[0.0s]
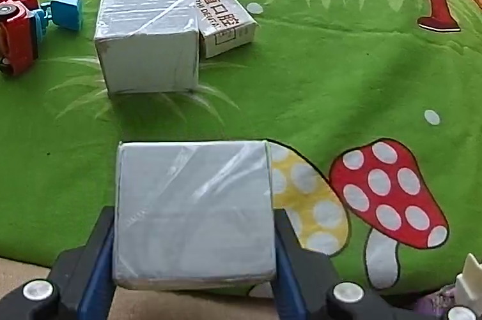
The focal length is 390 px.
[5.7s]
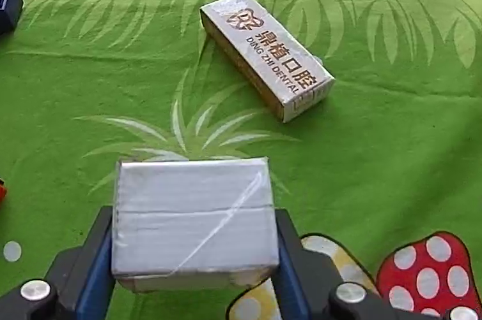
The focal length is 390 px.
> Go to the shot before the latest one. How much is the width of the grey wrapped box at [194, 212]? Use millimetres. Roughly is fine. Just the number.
42
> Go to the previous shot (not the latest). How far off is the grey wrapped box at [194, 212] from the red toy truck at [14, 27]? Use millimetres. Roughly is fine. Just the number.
139
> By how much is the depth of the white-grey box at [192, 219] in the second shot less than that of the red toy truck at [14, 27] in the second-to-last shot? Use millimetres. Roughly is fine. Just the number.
79
